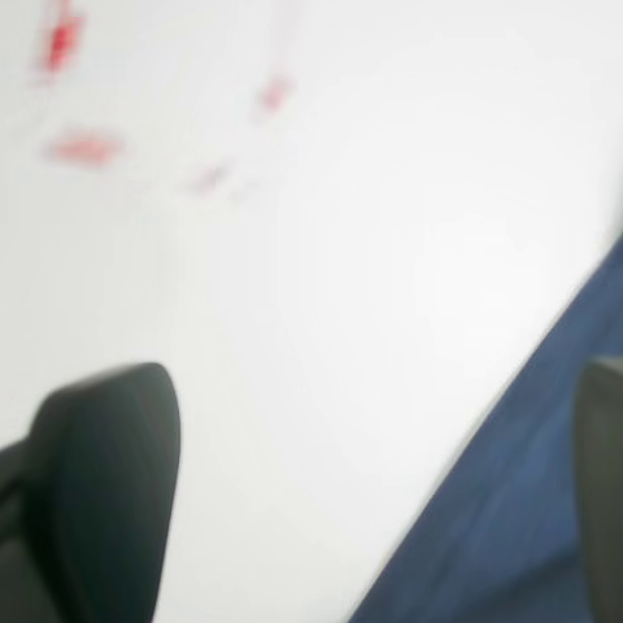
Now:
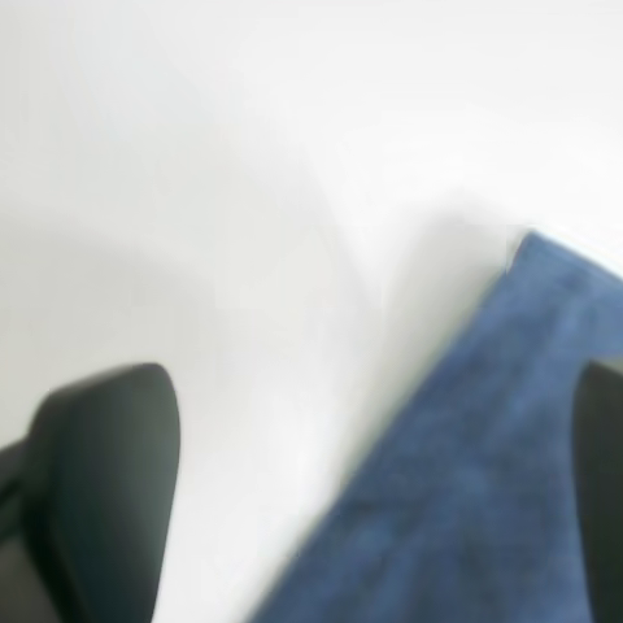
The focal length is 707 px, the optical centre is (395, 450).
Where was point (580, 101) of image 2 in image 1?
out of view
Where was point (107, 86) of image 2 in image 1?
[489, 76]
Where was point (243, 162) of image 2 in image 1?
[556, 112]
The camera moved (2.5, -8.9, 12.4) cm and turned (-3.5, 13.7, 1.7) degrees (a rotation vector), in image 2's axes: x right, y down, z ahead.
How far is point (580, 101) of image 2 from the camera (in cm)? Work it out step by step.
In image 1: out of view, so can't triangulate
Depth by eye: about 18.4 cm
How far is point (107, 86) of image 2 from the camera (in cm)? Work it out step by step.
In image 1: (489, 76)
Lens distortion: small
Without the rotation = (489, 76) rotated by (3.5, -13.7, -1.7) degrees = (307, 19)
Parallax in x = 307 - 107 = 200 px
Pixels from centre = 307 - 395 = -88 px
Depth = (focal length * move right - pixels from centre * move ahead) / parallax = (707 * 2.5 - (-88) * 12.4) / 200 = (1767.5 - (-1091.2)) / 200 = 2858.7 / 200 = 14.3 cm
